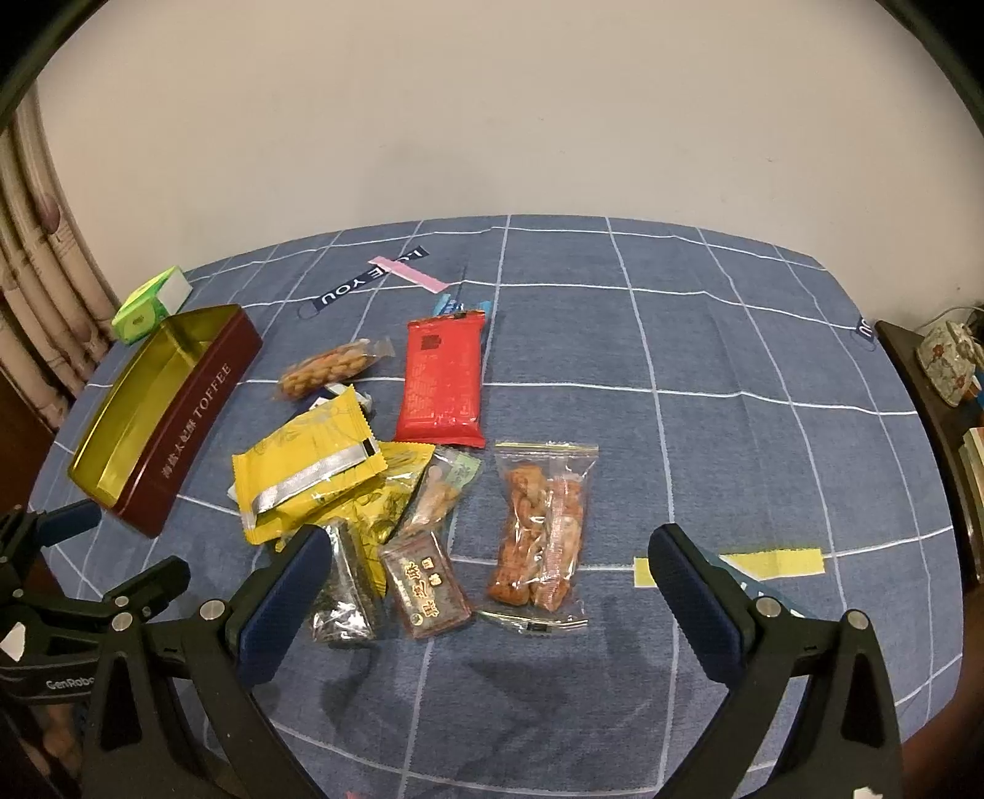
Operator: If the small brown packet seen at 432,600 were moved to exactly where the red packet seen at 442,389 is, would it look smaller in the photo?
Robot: yes
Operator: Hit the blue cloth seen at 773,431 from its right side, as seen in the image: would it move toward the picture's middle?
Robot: yes
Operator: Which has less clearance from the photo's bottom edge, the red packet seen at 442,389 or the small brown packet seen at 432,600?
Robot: the small brown packet
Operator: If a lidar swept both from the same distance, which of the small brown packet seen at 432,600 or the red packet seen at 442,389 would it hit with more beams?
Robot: the red packet
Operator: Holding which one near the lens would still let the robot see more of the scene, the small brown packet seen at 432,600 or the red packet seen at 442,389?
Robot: the small brown packet
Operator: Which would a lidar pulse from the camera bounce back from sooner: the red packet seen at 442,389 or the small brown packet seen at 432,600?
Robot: the small brown packet
